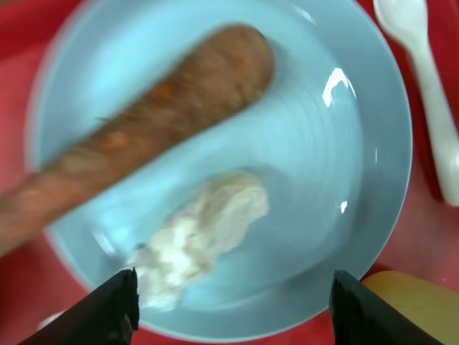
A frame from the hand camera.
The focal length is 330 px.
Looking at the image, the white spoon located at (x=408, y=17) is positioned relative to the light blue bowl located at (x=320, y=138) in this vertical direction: up.
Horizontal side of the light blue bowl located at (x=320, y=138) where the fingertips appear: left
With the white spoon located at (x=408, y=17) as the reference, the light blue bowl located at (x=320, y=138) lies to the left in the picture.
